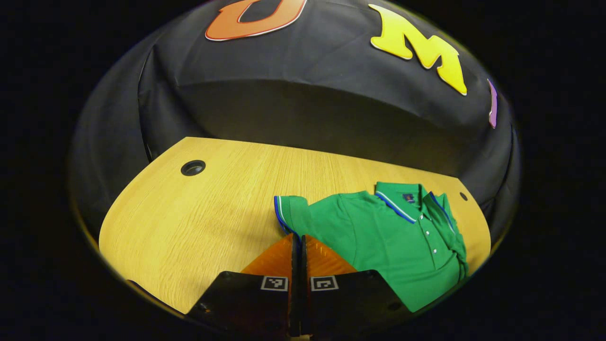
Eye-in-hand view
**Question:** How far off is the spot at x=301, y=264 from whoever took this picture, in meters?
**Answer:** 0.091

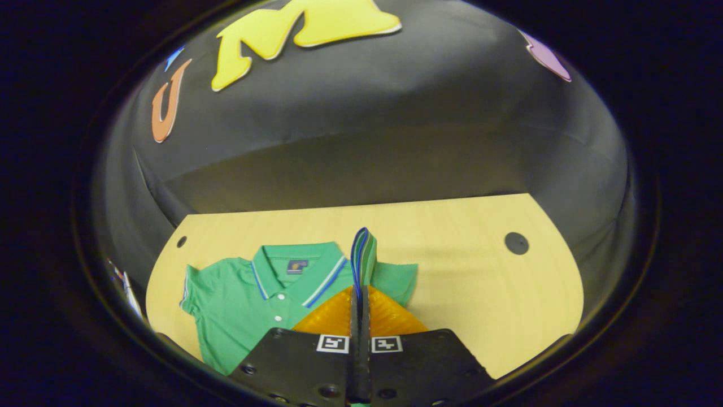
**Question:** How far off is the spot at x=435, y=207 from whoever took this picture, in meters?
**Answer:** 0.337

